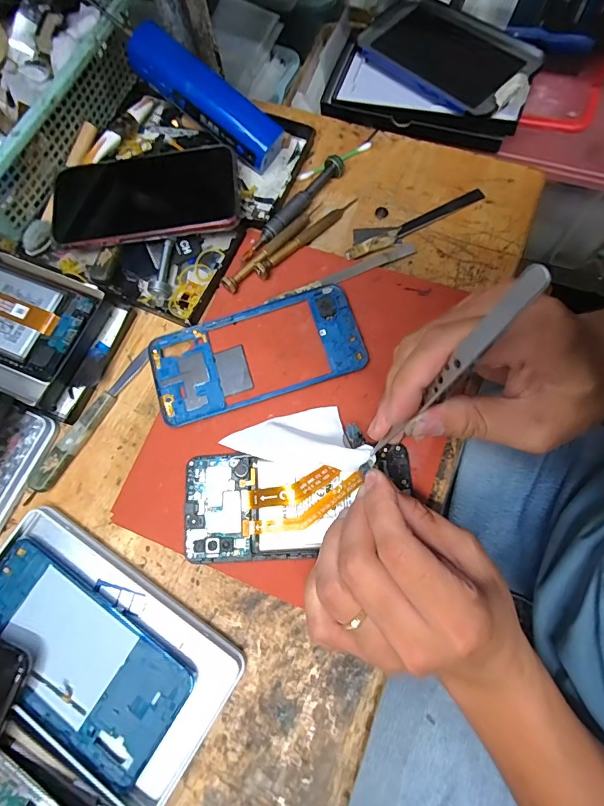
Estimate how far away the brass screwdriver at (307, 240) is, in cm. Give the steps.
Edge pixels: (258, 275), (354, 199)
Actual size across the line of sight ≈ 10.0 cm
Size in the image = √((354 − 258)² + (275 − 199)²) = 122 px
Focal length ≈ 420 px
Distance = focal length × actual size / size in the image = 420 × 10.0 / 122 = 34.4 cm
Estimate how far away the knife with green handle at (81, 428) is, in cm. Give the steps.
Edge pixels: (145, 348), (32, 492)
Actual size across the line of sight ≈ 13.7 cm
Size in the image = √((145 − 32)² + (492 − 348)²) = 183 px
Distance = focal length × actual size / size in the image = 420 × 13.7 / 183 = 31.4 cm
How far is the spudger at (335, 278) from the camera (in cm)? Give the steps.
Edge pixels: (267, 301), (411, 243)
Actual size across the line of sight ≈ 12.3 cm
Size in the image = √((411 − 267)² + (301 − 243)²) = 155 px
Distance = focal length × actual size / size in the image = 420 × 12.3 / 155 = 33.3 cm
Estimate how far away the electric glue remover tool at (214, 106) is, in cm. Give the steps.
Edge pixels: (129, 37), (276, 156)
Actual size across the line of sight ≈ 15.5 cm
Size in the image = √((276 − 129)² + (156 − 37)²) = 189 px
Distance = focal length × actual size / size in the image = 420 × 15.5 / 189 = 34.4 cm
